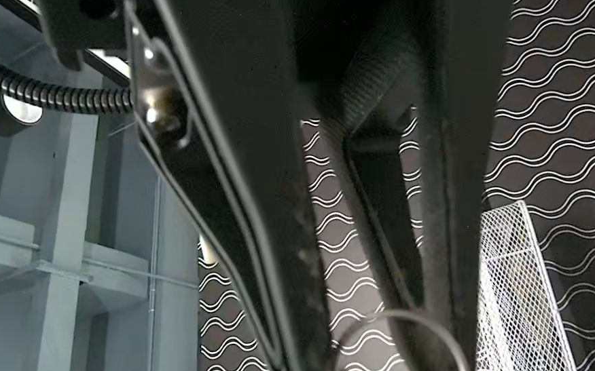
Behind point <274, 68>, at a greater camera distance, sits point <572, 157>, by 57.8 cm.
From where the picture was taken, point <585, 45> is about 68.7 cm away.
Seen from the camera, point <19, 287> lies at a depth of 234.2 cm.
